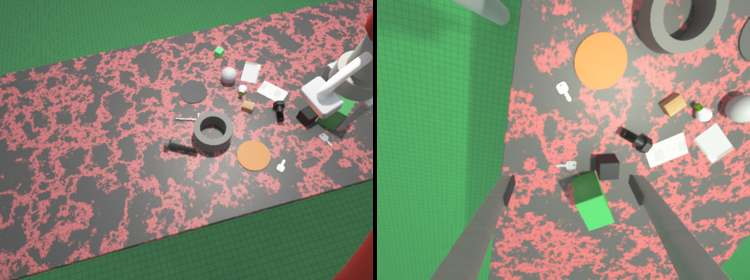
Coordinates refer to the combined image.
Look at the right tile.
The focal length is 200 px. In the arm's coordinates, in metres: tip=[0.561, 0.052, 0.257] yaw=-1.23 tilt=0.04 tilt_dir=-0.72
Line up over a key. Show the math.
Key: pixel (563, 90)
Where the gripper would land: (561, 91)
Offset right in the picture ≈ 0.005 m
Offset up in the picture ≈ 0.001 m
Picture right, in the arm's axes = (cos(yaw), sin(yaw)) = (cos(-1.23), sin(-1.23)) = (0.334, -0.942)
Picture up, in the arm's axes = (-sin(yaw), cos(yaw)) = (0.942, 0.334)
Move = offset right × picture right + offset up × picture up = 0.005 × (0.334, -0.942) + 0.001 × (0.942, 0.334) = (0.003, -0.004) m
Goal = tip + move = (0.561, 0.052) + (0.003, -0.004) = (0.564, 0.048) m
Distance to move = √(0.003² + (-0.004)²) = 0.005 m
Lined up before the move (within 0.02 m)? 0.005 < 0.02, so yes
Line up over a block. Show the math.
Block: pixel (591, 201)
Where the gripper would land: (561, 91)
Offset right in the picture ≈ 0.054 m
Offset up in the picture ≈ -0.192 m
Picture right, in the arm's axes = (cos(yaw), sin(yaw)) = (cos(-1.23), sin(-1.23)) = (0.334, -0.942)
Picture up, in the arm's axes = (-sin(yaw), cos(yaw)) = (0.942, 0.334)
Move = offset right × picture right + offset up × picture up = 0.054 × (0.334, -0.942) + (-0.192) × (0.942, 0.334) = (-0.163, -0.115) m
Goal = tip + move = (0.561, 0.052) + (-0.163, -0.115) = (0.398, -0.063) m
Distance to move = √((-0.163)² + (-0.115)²) = 0.199 m
Lined up before the move (within 0.02 m)? 0.199 ≥ 0.02, so no
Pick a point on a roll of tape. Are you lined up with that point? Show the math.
Roll of tape: pixel (695, 35)
Where the gripper would land: (561, 91)
Offset right in the picture ≈ 0.208 m
Offset up in the picture ≈ 0.089 m
Picture right, in the arm's axes = (cos(yaw), sin(yaw)) = (cos(-1.23), sin(-1.23)) = (0.334, -0.942)
Picture up, in the arm's axes = (-sin(yaw), cos(yaw)) = (0.942, 0.334)
Move = offset right × picture right + offset up × picture up = 0.208 × (0.334, -0.942) + 0.089 × (0.942, 0.334) = (0.153, -0.166) m
Goal = tip + move = (0.561, 0.052) + (0.153, -0.166) = (0.714, -0.114) m
Distance to move = √(0.153² + (-0.166)²) = 0.226 m
Lined up (within 0.02 m)? 0.226 ≥ 0.02, so no
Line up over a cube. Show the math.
Cube: pixel (607, 166)
Where the gripper would land: (561, 91)
Offset right in the picture ≈ 0.091 m
Offset up in the picture ≈ -0.145 m
Picture right, in the arm's axes = (cos(yaw), sin(yaw)) = (cos(-1.23), sin(-1.23)) = (0.334, -0.942)
Picture up, in the arm's axes = (-sin(yaw), cos(yaw)) = (0.942, 0.334)
Move = offset right × picture right + offset up × picture up = 0.091 × (0.334, -0.942) + (-0.145) × (0.942, 0.334) = (-0.106, -0.134) m
Goal = tip + move = (0.561, 0.052) + (-0.106, -0.134) = (0.455, -0.082) m
Distance to move = √((-0.106)² + (-0.134)²) = 0.171 m
Lined up before the move (within 0.02 m)? 0.171 ≥ 0.02, so no
